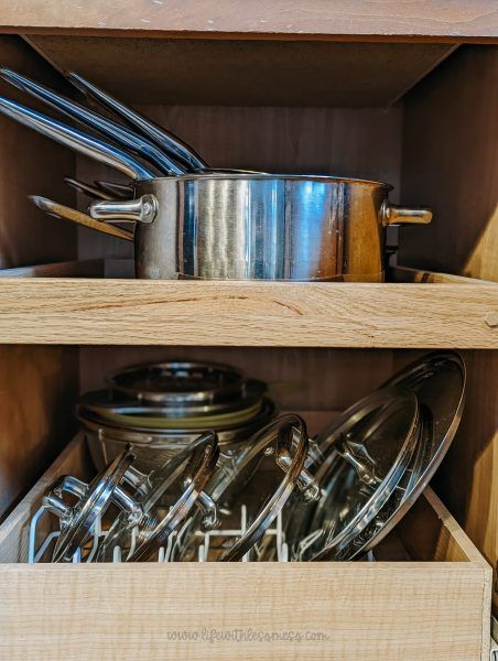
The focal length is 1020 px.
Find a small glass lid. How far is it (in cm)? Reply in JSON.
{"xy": [357, 469], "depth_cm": 108.5}
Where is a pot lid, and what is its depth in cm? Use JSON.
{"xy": [434, 435], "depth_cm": 102.4}
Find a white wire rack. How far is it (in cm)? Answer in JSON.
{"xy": [171, 542], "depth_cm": 104.8}
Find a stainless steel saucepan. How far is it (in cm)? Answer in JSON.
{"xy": [258, 227], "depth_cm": 94.7}
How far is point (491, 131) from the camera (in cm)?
105.8
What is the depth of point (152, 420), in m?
1.18
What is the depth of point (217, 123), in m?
1.35
